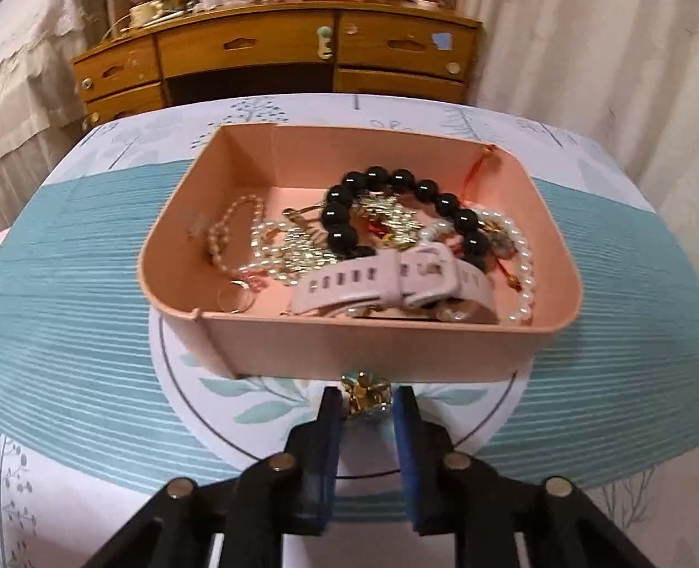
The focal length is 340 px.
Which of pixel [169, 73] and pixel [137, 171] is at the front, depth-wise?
Pixel [137, 171]
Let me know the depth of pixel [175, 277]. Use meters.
0.132 meters
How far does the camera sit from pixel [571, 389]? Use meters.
0.134 meters
